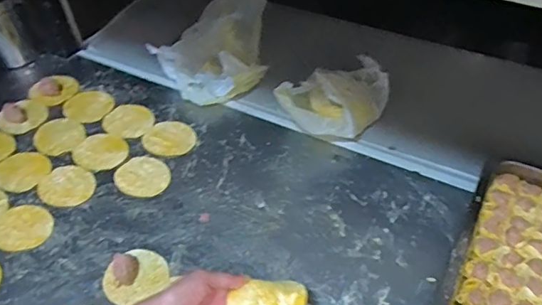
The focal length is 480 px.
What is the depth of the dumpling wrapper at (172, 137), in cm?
77.9
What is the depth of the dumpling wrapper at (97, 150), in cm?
77.0
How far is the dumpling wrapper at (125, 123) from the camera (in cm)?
81.5
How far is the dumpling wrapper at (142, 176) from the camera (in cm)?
73.3
